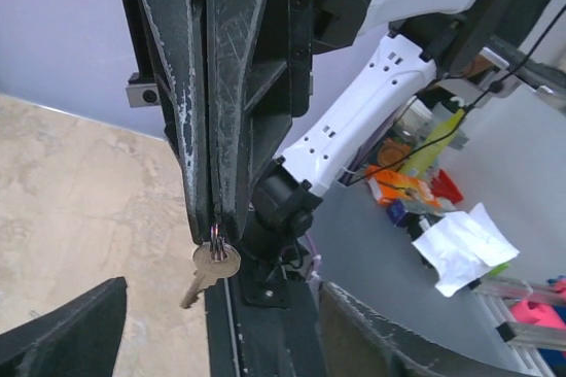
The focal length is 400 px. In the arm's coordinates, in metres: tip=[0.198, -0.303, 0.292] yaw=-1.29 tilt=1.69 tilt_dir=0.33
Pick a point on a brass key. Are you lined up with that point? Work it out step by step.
Brass key: at (213, 266)
Where the gripper would land, going straight down: below the picture
Gap right in the picture ≈ -0.011 m
Gap up in the picture ≈ -0.014 m (measured in the arm's xy plane; from this camera angle, the point appears above the landing spot)
Picture right, in the arm's axes = (cos(yaw), sin(yaw)) = (cos(-1.29), sin(-1.29)) = (0.277, -0.961)
Picture up, in the arm's axes = (-sin(yaw), cos(yaw)) = (0.961, 0.277)
Move = gap right * picture right + gap up * picture up = -0.011 * (0.277, -0.961) + (-0.014) * (0.961, 0.277) = (-0.017, 0.007) m
Target = tip + move = (0.198, -0.303) + (-0.017, 0.007) = (0.181, -0.296) m
Length of the move = sqrt((-0.017)^2 + 0.007^2) = 0.018 m
Lined up (within 0.02 m)? 0.018 < 0.02, so yes
